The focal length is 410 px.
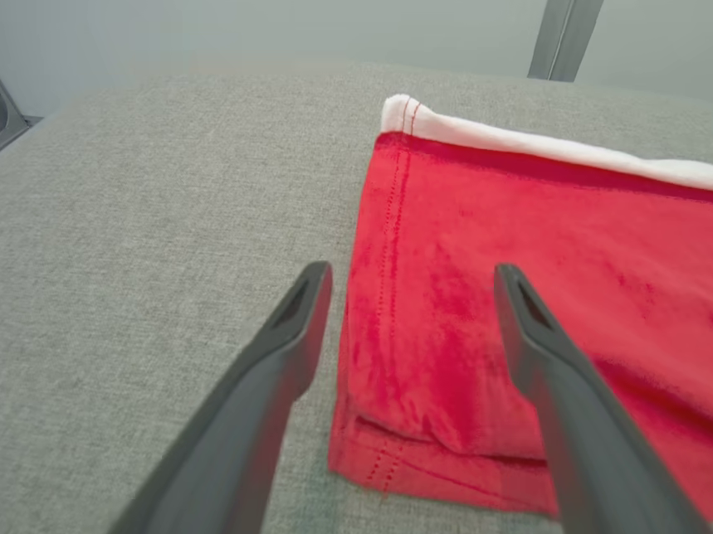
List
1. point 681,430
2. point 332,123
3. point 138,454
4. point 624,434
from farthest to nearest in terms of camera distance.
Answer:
point 332,123 → point 138,454 → point 681,430 → point 624,434

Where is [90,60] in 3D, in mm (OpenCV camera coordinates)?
(-463, -360, 727)

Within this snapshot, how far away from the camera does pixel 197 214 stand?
0.202 metres

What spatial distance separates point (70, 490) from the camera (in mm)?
129

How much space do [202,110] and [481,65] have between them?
0.471m

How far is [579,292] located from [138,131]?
26.4 centimetres

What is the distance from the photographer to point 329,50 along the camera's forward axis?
0.617 metres

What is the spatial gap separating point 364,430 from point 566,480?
0.067 m

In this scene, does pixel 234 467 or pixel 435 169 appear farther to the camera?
pixel 435 169

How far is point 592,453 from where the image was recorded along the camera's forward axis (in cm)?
5.9

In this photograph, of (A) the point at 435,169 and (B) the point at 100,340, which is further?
(A) the point at 435,169

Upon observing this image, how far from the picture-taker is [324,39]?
60.9 centimetres

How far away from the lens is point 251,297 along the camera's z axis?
16.8 centimetres

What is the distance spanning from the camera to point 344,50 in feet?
2.009

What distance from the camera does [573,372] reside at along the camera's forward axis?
69 millimetres

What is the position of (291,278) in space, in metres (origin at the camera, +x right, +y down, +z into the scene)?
(-0.026, 0.004, 0.173)

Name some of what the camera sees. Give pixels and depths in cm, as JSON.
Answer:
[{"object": "red cloth", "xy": [617, 299], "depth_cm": 13.9}]

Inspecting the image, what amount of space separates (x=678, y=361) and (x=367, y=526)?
4.27 inches
